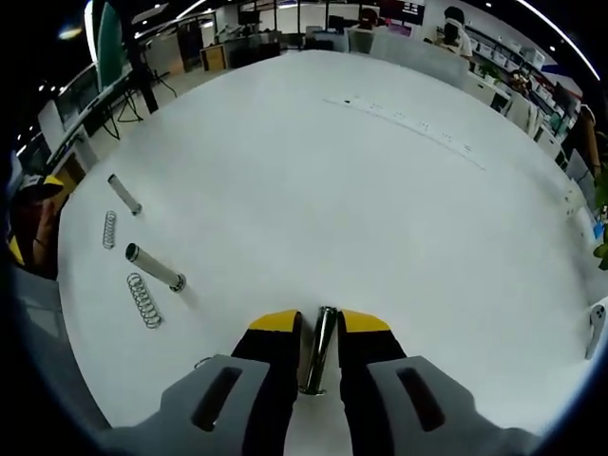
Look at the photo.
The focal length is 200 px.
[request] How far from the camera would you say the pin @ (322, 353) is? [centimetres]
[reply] It's about 10.1 centimetres away.
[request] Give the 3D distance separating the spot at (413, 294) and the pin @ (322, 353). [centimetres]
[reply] Close to 7.7 centimetres.
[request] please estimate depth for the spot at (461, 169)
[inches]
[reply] 8.3 inches from the camera.
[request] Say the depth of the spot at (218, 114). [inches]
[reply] The depth is 11.5 inches.
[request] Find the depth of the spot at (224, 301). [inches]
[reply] Depth: 5.0 inches.
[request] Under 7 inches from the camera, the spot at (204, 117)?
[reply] Nope
